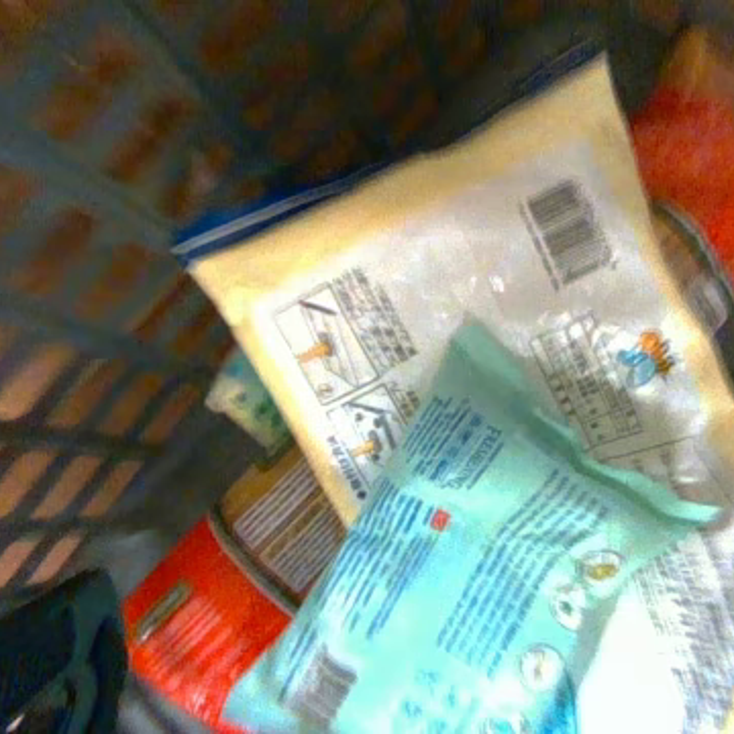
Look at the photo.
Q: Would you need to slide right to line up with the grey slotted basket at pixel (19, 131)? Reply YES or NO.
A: NO.
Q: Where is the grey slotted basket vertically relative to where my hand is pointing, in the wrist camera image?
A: Approximately 5.7 cm up.
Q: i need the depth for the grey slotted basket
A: Looks like 13.5 cm.
